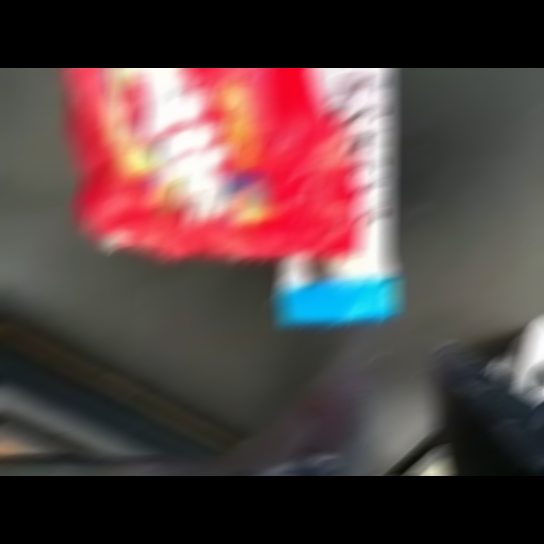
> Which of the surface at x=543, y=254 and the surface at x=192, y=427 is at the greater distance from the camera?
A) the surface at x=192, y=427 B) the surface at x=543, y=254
A
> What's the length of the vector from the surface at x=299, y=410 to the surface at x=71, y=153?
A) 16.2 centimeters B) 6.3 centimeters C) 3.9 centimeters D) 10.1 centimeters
D
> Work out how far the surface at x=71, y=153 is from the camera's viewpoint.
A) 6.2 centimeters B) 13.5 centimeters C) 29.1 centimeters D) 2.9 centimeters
B
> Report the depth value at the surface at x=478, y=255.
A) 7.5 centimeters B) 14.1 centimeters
B
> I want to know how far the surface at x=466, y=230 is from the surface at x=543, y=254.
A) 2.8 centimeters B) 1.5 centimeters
A
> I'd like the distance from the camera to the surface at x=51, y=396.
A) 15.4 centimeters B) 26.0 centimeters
A
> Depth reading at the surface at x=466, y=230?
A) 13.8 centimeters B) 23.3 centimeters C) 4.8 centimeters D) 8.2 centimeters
A
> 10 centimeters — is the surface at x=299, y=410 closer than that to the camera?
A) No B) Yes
B
